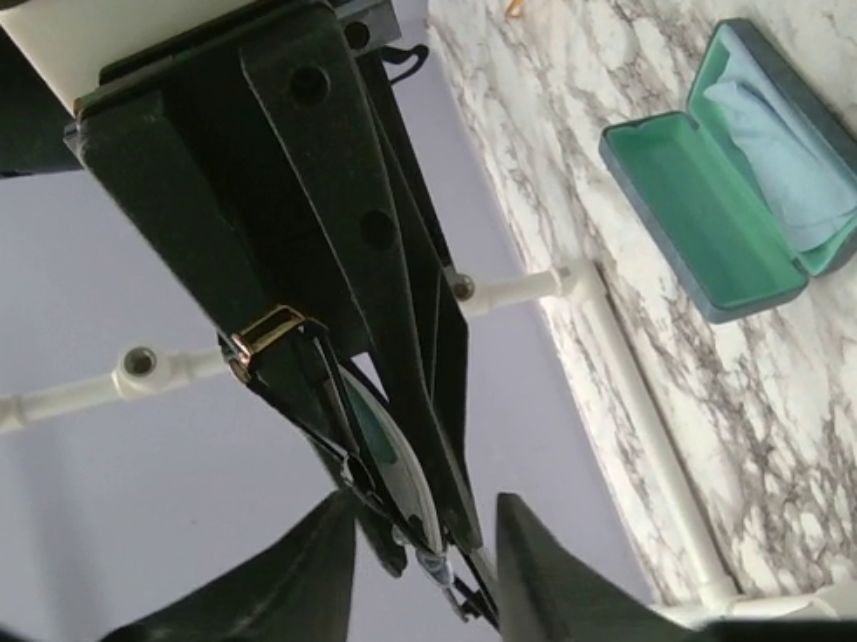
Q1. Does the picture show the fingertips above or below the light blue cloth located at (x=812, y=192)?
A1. below

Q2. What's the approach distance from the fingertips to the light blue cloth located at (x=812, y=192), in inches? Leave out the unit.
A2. 11.0

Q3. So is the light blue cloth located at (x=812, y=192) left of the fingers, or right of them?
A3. right

